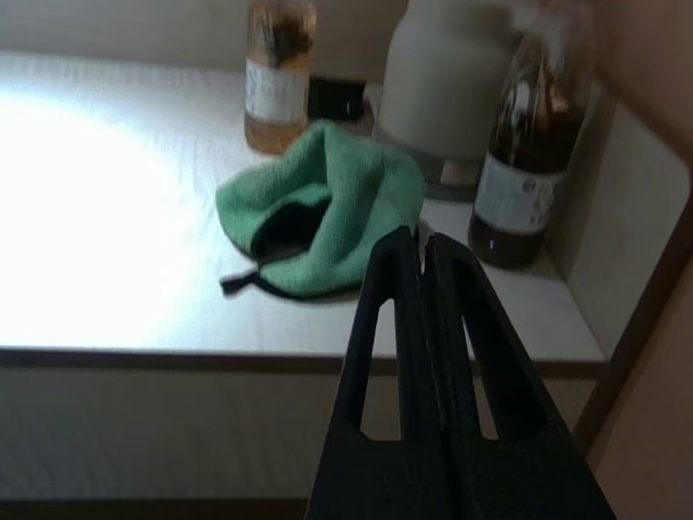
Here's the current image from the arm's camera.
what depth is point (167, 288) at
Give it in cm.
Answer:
45.4cm.
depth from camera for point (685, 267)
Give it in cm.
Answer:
38.7cm.
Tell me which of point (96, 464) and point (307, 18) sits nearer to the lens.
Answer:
Point (96, 464).
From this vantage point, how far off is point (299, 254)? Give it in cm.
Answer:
48.4cm.
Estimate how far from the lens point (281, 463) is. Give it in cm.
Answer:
47.3cm.
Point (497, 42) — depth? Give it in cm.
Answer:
51.3cm.
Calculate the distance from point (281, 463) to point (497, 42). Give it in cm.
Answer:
38.5cm.
